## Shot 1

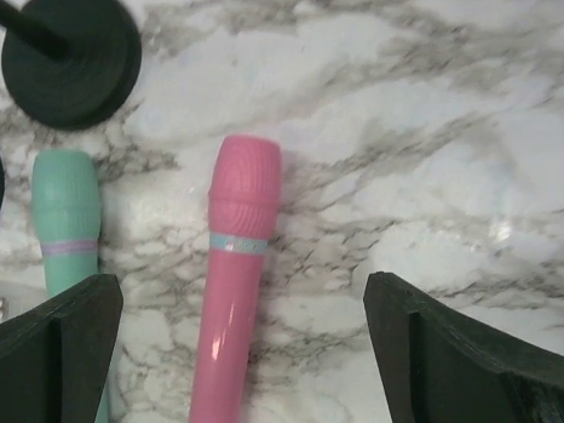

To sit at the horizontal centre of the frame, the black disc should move right.
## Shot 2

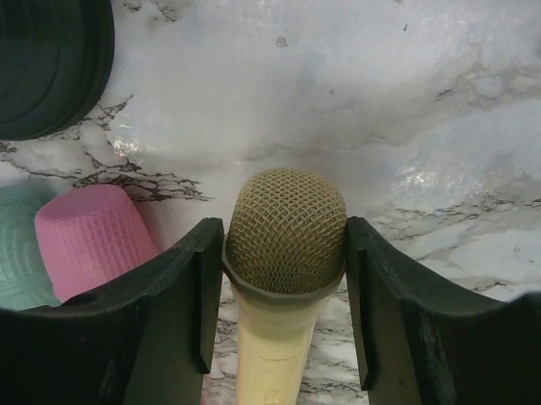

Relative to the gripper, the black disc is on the left.
